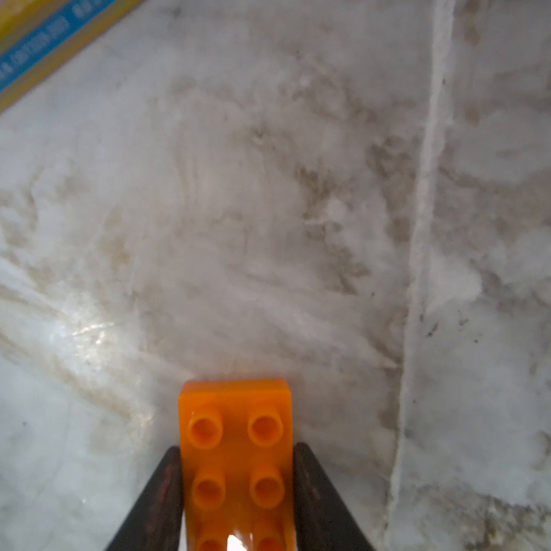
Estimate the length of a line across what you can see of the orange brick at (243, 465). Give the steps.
Actual size ≈ 3.0 cm
Edge pixels: (182, 468), (292, 464)
Size in pixels = sqrt((292 - 182)^2 + (468 - 464)^2) = 110 px
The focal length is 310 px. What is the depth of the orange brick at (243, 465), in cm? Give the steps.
Depth = focal length * actual size / size in pixels = 310 * 3.0 / 110 = 8.5 cm
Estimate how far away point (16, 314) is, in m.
0.095
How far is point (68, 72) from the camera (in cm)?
8.9
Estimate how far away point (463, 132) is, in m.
0.089
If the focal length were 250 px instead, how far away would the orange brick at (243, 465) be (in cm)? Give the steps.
Depth = focal length * actual size / size in pixels = 250 * 3.0 / 110 = 6.8 cm
